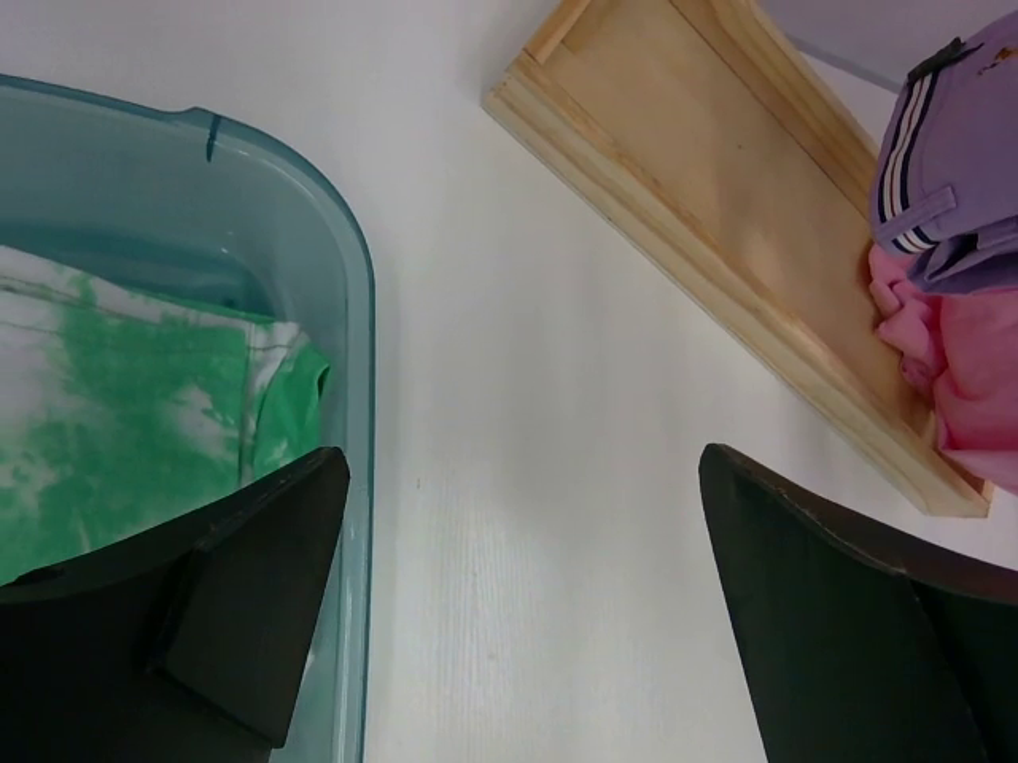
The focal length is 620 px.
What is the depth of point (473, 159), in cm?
43.3
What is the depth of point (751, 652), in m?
0.117
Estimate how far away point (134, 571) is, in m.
0.076
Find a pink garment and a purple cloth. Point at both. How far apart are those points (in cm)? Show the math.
Pink garment: pixel (956, 342), depth: about 55.9 cm
Purple cloth: pixel (945, 189), depth: about 35.7 cm
Offset in the image plane: about 16.9 cm
Depth offset = 55.9 - 35.7 = 20.2 cm
Straight-line distance = sqrt(offset in the image plane^2 + depth offset^2) = sqrt(16.9^2 + 20.2^2) = 26.3 cm
